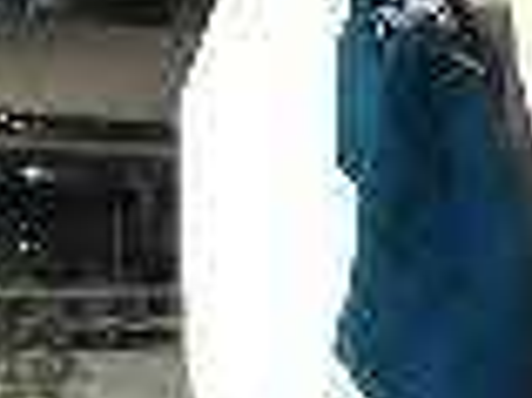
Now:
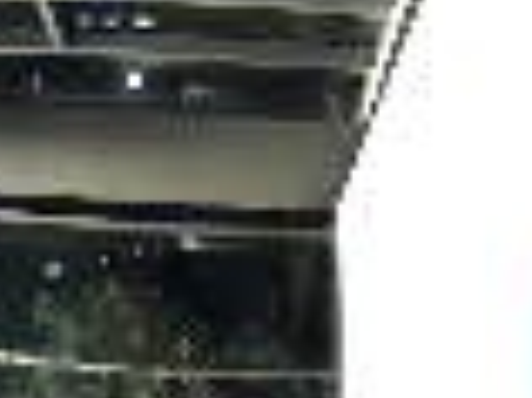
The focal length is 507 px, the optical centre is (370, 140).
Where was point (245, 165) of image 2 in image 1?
[91, 73]
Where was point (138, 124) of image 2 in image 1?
out of view
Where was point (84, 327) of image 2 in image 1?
out of view
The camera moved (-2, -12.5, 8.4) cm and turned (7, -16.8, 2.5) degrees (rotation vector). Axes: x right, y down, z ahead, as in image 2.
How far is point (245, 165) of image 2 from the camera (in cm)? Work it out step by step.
Match in image 1: (91, 73)
Lens distortion: too large to triangulate
Estimated depth ≈ 294.2 cm
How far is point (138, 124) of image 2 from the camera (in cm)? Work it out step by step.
Match in image 1: out of view, so can't triangulate
Estimated depth ≈ 285.5 cm
